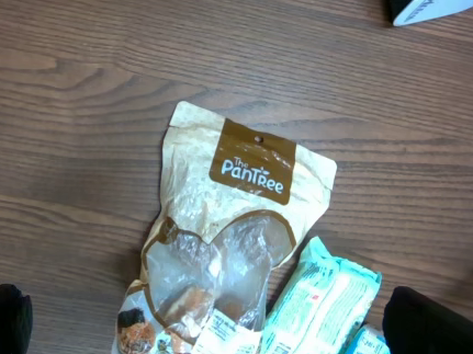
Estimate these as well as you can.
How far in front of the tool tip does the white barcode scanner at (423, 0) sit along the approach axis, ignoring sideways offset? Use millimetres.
About 254 millimetres.
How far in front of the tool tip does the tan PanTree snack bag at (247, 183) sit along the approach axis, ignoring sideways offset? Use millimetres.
About 185 millimetres.
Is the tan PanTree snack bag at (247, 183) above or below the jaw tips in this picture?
The tan PanTree snack bag at (247, 183) appears above the jaw tips in the picture.
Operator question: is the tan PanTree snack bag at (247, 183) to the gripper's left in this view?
no
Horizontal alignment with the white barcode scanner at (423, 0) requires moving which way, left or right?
Right, I think.
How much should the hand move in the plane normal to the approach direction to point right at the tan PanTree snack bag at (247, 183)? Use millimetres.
Move 40 millimetres right and 56 millimetres down.
